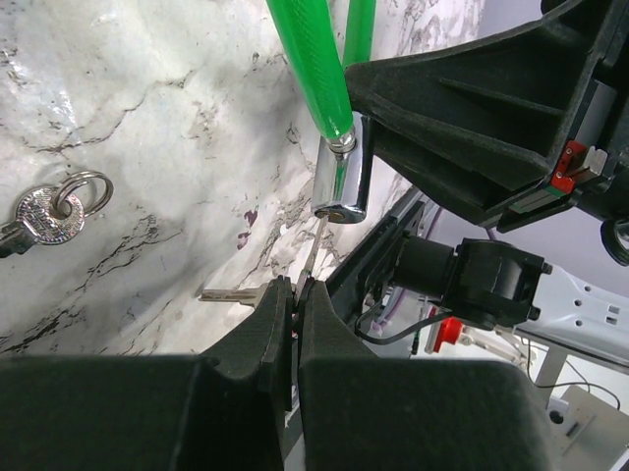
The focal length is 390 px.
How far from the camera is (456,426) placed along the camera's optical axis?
0.031 meters

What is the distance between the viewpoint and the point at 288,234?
21.8 cm

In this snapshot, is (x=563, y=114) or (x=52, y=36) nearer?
(x=52, y=36)

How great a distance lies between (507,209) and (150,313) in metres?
0.149

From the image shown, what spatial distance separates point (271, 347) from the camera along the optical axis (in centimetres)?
8.3

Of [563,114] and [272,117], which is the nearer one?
[563,114]

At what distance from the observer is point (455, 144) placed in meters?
0.138

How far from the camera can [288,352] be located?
0.346 feet

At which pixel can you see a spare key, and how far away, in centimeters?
[44,213], 9.6 centimeters

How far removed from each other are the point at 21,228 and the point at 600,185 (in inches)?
6.93

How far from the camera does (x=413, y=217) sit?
47.9 cm

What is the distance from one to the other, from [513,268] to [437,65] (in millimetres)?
288

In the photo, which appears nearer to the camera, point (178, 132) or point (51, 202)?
point (51, 202)

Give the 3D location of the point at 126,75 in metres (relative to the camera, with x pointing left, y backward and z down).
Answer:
(0.053, -0.106, -0.046)

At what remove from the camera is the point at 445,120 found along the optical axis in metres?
0.143

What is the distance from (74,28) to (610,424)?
890mm

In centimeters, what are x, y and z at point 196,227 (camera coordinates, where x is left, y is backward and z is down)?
(4.7, -14.9, -0.5)

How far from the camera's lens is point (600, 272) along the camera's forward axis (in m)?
0.606
